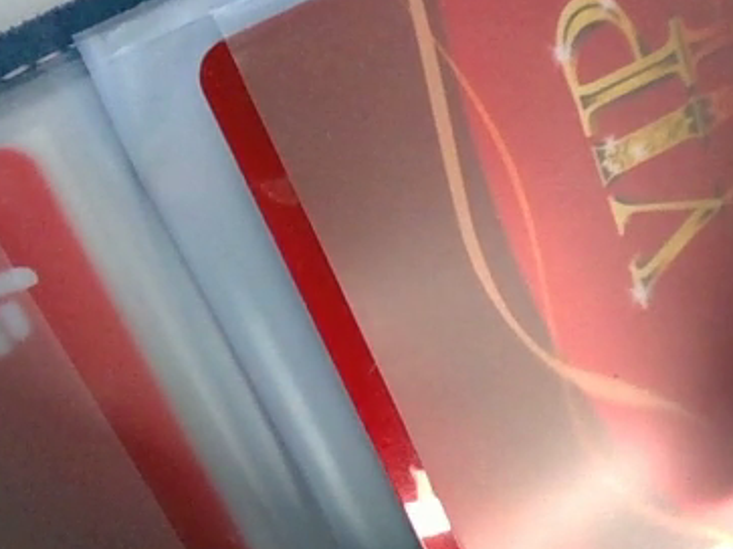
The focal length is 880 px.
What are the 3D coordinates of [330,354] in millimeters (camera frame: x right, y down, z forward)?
(-3, 7, 77)

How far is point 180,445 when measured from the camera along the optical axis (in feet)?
0.258

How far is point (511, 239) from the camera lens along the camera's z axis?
8.1 cm

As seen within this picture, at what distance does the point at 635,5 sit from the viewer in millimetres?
81

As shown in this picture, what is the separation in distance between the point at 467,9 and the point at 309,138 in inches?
0.69

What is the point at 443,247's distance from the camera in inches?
3.11

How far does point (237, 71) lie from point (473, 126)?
0.021 metres

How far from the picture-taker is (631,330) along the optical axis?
0.088m

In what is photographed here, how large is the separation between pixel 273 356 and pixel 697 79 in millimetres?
48

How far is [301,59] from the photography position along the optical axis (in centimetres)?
7.2

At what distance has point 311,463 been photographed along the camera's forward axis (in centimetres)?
8.2

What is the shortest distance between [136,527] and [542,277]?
44mm

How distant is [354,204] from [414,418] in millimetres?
21

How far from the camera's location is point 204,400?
0.079 meters

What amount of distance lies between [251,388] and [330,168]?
22 mm

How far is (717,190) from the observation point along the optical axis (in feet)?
0.286

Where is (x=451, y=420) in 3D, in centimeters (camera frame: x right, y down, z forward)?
(0.8, 1.4, 8.3)

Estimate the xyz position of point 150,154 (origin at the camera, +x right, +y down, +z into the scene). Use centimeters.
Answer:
(-1.8, -1.0, 7.2)
